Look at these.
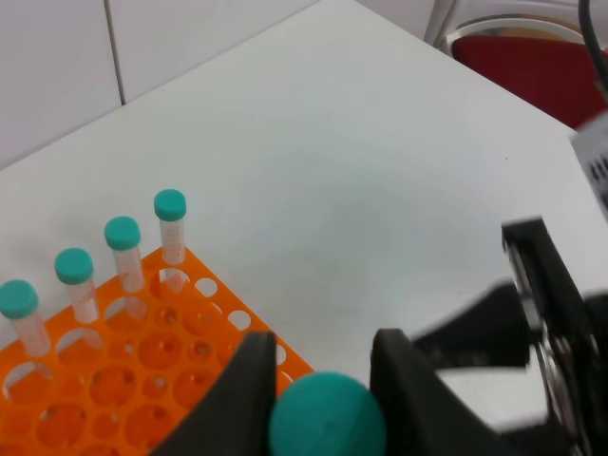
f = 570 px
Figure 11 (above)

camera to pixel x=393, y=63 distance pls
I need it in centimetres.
approx. 67.0 centimeters
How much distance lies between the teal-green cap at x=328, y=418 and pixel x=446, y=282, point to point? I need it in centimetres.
approx. 40.6 centimeters
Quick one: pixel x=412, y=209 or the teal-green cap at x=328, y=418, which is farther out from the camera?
pixel x=412, y=209
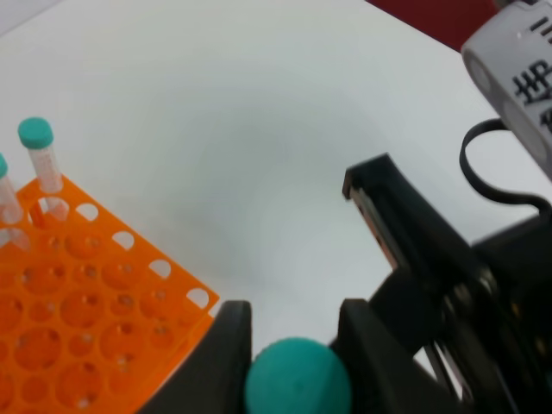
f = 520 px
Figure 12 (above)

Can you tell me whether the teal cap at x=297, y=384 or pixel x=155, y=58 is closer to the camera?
the teal cap at x=297, y=384
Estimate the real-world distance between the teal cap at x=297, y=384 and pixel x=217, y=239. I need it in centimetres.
approx. 33.9 centimeters
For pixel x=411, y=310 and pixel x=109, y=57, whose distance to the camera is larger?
pixel x=109, y=57
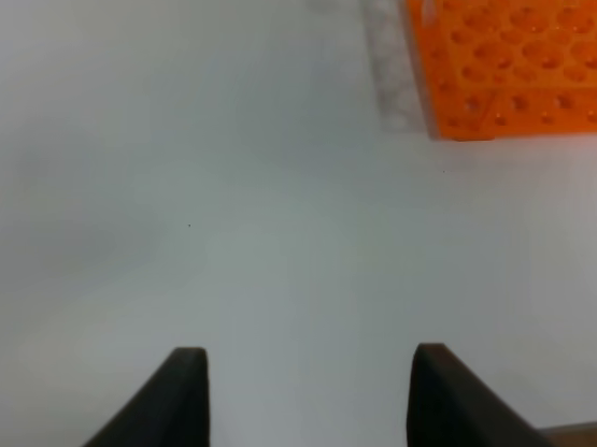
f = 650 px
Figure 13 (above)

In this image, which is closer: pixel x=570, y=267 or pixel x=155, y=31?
pixel x=570, y=267
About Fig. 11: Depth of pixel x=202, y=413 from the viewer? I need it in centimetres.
approx. 8.8 centimeters
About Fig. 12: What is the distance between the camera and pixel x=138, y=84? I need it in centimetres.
approx. 50.8 centimeters
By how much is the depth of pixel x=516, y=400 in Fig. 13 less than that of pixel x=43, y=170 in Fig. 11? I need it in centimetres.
37.6 centimeters
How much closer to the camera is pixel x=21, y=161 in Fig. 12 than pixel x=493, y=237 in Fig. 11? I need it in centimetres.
9.0 centimeters
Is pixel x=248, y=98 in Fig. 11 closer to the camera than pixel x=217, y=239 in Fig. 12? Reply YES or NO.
NO
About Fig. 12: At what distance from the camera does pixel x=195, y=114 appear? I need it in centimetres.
approx. 50.3 centimeters
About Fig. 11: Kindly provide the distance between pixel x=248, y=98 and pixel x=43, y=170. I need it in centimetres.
approx. 20.7 centimeters
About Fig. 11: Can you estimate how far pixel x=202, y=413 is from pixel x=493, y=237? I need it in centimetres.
approx. 47.9 centimeters
